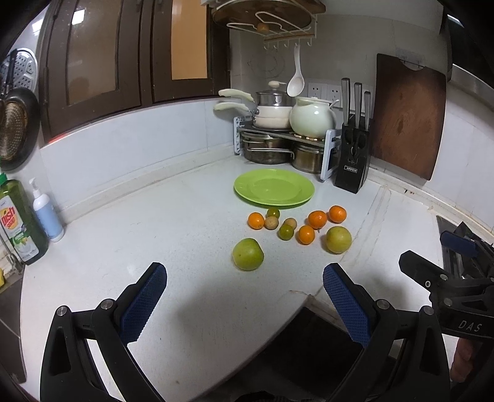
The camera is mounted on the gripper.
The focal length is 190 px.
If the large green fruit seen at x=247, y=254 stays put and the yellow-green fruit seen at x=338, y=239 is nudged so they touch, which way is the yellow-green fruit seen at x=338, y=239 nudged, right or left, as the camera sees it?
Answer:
Left
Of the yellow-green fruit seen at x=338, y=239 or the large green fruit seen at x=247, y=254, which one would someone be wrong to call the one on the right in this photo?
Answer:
The large green fruit
